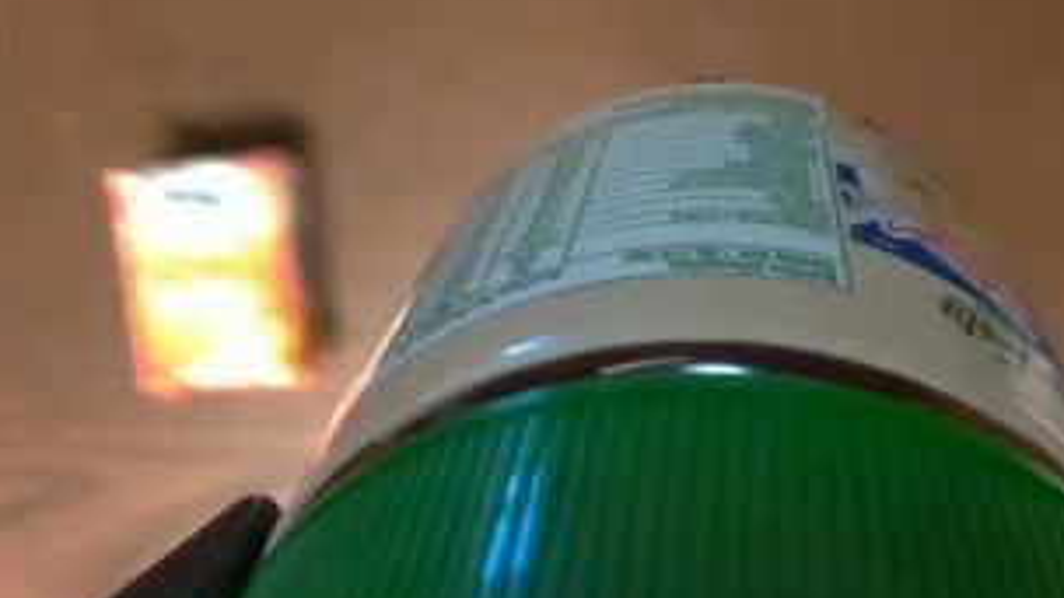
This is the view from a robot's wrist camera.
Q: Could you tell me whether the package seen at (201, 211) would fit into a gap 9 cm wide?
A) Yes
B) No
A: A
